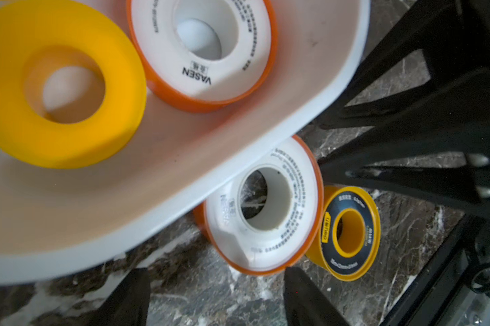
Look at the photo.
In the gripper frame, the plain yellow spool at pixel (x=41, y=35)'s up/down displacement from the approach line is 8.6 centimeters up.
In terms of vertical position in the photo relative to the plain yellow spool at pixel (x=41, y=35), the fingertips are further down.
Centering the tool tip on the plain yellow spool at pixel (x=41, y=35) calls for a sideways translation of 6.1 centimeters left.
